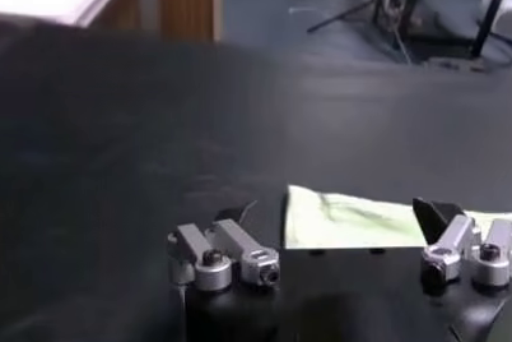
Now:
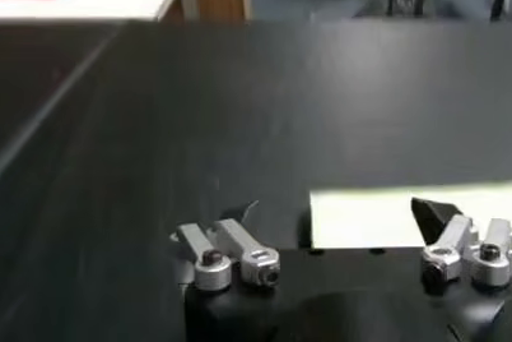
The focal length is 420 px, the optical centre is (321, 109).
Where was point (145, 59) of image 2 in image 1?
[35, 97]
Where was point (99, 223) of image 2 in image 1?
out of view
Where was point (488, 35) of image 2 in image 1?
out of view
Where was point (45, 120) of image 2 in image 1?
out of view
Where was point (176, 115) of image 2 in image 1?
[51, 228]
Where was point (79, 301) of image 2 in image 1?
out of view
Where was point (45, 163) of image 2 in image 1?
out of view
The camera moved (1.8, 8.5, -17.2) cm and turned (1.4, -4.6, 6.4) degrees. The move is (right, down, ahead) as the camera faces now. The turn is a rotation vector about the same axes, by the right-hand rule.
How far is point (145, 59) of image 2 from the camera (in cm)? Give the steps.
In image 1: (35, 97)
Lens distortion: small
Corrected for the turn = (35, 97) rotated by (-1.4, 4.6, -6.4) degrees = (83, 136)
Shift in y = 136 - 59 = 77 px
Pixels from centre = 136 - 109 = 27 px
Depth = (focal length * move down - pixels from centre * move ahead) / shift = (420 * 8.5 - 27 * (-17.2)) / 77 = (3570 - (-464.4)) / 77 = 4034.4 / 77 = 52.4 cm
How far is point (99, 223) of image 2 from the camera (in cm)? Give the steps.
In image 1: out of view, so can't triangulate
Depth ≈ 30.5 cm
